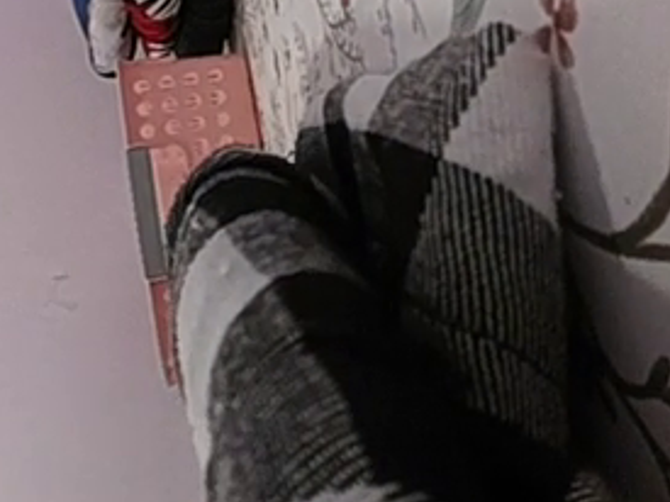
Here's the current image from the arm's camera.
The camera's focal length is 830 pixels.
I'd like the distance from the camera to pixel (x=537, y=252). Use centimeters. 8.6 centimeters, roughly.
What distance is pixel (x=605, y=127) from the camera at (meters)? I'd say 0.080 meters.
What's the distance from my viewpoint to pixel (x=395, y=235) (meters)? Approximately 0.091 meters.
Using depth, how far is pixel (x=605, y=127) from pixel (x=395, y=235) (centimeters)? About 2.6 centimeters.
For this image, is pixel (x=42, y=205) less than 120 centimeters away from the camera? yes
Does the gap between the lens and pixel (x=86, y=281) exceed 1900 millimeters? no
